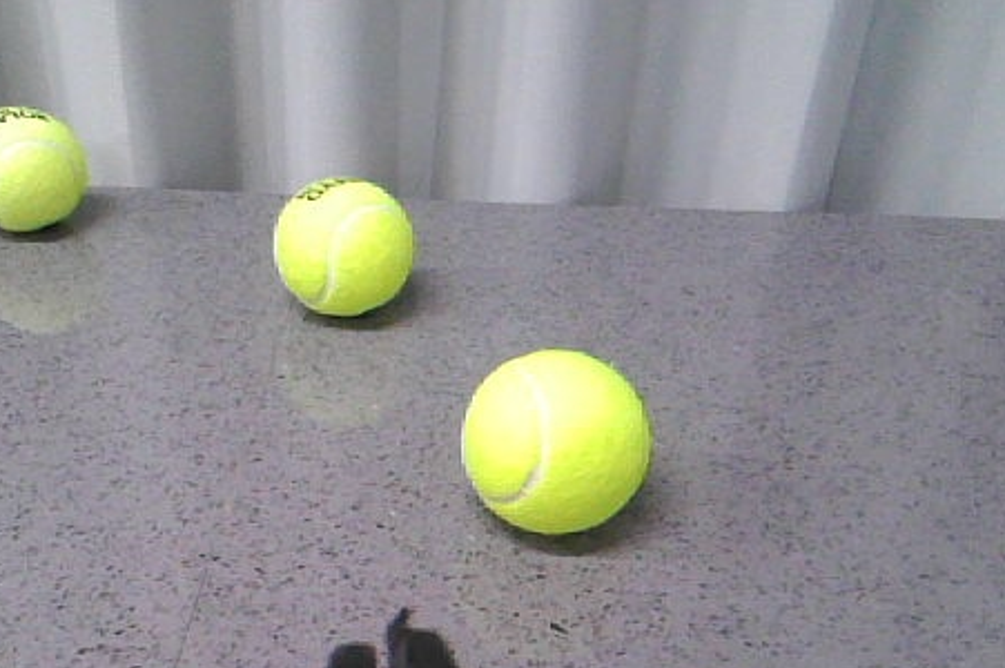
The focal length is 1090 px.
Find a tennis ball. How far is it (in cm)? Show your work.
Location: (558, 435)
Edge pixels: (462, 441), (651, 441)
Size in pixels = 651 − 462 = 189 px
Physical size ≈ 6.6 cm
Depth = focal length × physical size ÷ size in pixels = 1090 × 6.6 ÷ 189 = 38.1 cm
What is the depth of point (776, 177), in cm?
65.7
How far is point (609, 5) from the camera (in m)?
0.616
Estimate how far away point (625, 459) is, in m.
0.377
